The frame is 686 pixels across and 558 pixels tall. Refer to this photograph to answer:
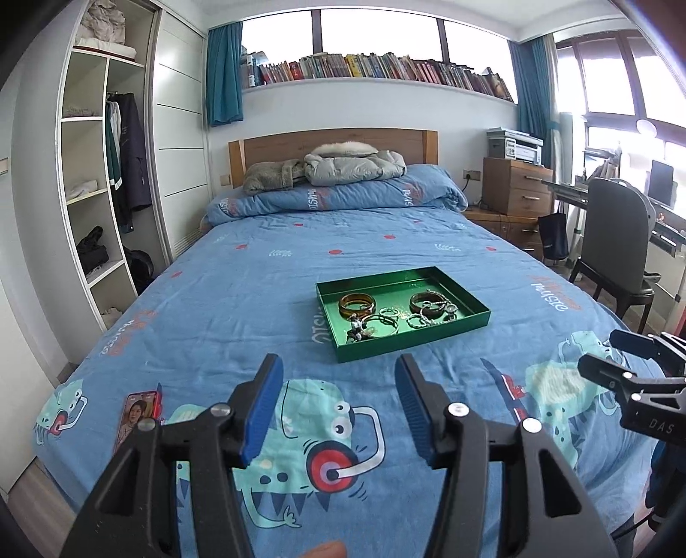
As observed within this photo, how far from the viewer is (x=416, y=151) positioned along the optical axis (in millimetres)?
1712

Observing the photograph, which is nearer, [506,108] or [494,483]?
[494,483]

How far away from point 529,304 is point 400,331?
34.3 cm

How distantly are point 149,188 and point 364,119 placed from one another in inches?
60.22

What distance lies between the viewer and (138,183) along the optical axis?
1.006 metres

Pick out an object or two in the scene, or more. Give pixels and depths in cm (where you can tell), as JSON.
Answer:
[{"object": "red-cased phone", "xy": [139, 412], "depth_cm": 30.0}, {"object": "grey chair", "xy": [618, 240]}, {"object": "pillow", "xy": [335, 168], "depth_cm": 136.0}, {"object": "green tray", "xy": [471, 320], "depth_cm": 43.1}]

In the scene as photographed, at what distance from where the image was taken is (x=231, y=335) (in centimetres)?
47.4

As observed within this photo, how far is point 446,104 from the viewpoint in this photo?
5.165 feet

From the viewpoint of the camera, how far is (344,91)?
154.4 centimetres

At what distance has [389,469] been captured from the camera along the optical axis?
0.819ft

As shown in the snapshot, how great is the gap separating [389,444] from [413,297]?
0.322 m

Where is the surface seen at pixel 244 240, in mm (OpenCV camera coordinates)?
(-396, -205, 1038)

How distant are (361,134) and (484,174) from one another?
1.075m

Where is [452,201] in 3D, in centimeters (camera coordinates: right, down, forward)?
(69.7, -54.1, 145.8)

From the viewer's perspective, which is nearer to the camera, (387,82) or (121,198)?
(121,198)

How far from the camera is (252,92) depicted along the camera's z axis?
1.505m

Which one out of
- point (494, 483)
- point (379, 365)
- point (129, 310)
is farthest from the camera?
point (129, 310)

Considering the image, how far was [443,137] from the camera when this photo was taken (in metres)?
1.708
